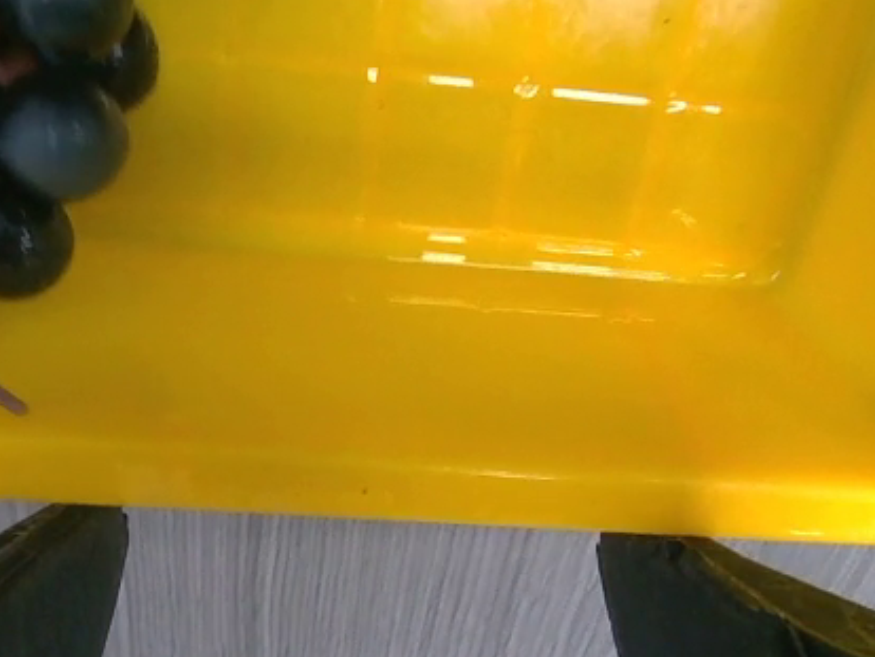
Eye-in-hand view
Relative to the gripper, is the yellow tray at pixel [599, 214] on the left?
No.
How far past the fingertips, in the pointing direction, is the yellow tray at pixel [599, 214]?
1.7in.
